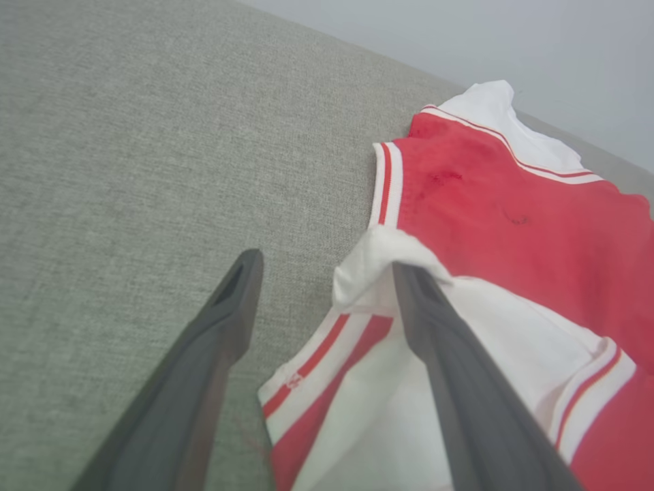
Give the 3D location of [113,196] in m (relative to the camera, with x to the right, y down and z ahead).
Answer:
(-0.086, -0.020, 0.135)

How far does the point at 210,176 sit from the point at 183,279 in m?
0.05

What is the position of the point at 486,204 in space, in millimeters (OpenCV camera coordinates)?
(100, -26, 205)

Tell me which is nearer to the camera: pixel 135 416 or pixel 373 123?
pixel 135 416

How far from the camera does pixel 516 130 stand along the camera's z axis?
28.2cm

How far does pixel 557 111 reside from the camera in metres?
0.53

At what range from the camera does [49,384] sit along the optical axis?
0.10 metres

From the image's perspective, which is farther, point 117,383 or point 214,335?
point 117,383

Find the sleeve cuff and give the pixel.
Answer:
(366, 262)

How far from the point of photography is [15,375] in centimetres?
9.7

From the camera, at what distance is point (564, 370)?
0.14 m

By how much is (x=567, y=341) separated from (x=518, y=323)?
0.093 ft

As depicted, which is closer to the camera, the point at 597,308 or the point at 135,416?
the point at 135,416

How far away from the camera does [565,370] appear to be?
0.447 feet

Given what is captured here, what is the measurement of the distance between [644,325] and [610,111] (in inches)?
19.67

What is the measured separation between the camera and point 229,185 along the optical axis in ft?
0.51

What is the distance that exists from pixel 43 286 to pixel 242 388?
0.07 meters

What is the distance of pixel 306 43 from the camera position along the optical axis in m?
0.27
